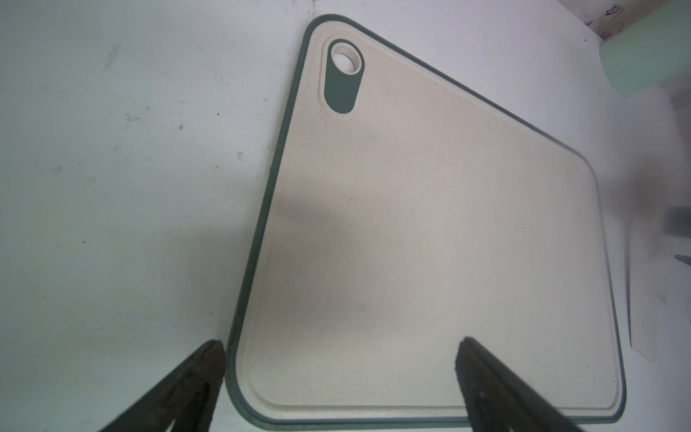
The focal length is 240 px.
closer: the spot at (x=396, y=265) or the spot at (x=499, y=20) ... the spot at (x=396, y=265)
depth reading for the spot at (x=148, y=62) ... 15 centimetres
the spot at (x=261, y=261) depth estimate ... 15 centimetres
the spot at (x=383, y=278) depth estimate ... 18 centimetres
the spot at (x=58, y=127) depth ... 13 centimetres
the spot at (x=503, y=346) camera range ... 21 centimetres
